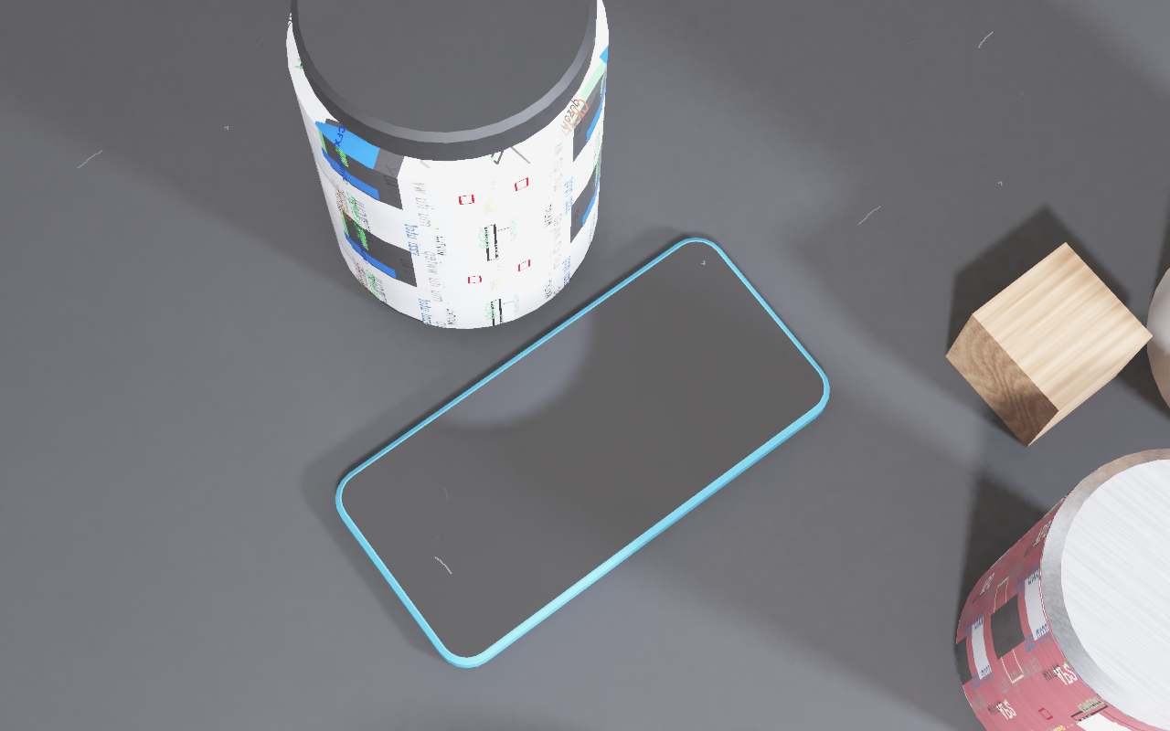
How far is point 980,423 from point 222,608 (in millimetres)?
248

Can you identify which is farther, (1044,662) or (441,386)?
(441,386)

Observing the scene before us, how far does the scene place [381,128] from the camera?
46.6 cm

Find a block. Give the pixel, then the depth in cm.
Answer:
(1047, 344), 55.4 cm

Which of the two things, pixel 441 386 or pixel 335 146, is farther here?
pixel 441 386

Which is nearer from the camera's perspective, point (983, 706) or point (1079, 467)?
point (983, 706)

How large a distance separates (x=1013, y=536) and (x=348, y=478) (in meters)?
0.211

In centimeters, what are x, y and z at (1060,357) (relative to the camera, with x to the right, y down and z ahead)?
(14.5, -0.2, 55.3)

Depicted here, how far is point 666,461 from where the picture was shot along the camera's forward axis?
0.572 meters

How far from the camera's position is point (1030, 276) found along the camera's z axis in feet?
1.841

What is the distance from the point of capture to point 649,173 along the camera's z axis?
0.613 m

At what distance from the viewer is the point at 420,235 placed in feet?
1.695

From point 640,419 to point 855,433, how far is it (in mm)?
70

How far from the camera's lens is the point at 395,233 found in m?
0.521

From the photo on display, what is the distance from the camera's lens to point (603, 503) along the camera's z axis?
0.567 metres

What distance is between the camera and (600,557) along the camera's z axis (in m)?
0.561

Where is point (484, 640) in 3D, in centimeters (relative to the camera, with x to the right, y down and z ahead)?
(-3.1, 8.4, 55.2)

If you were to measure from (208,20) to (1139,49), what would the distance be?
32.4cm
